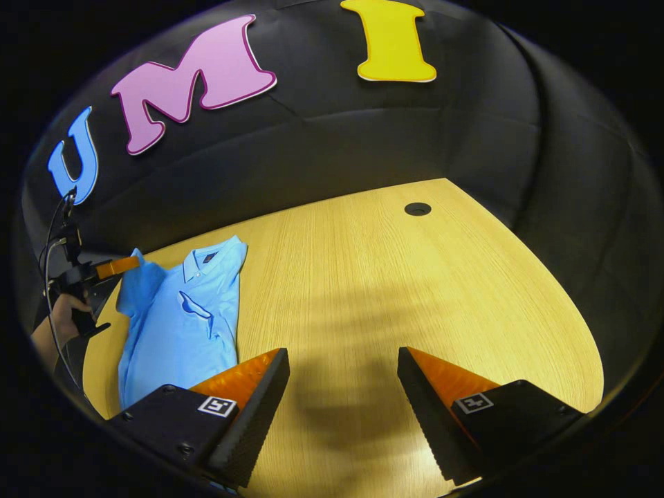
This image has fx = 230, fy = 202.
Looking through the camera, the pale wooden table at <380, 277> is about 0.286 metres away.
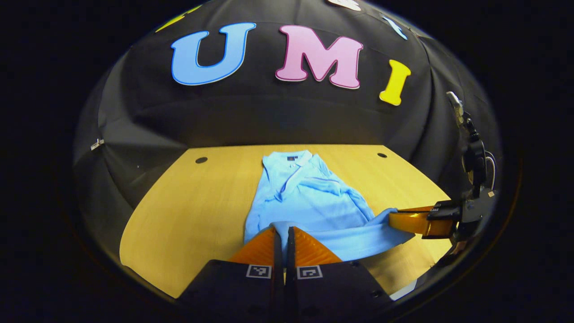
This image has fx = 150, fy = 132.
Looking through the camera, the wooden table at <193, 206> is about 0.292 metres away.
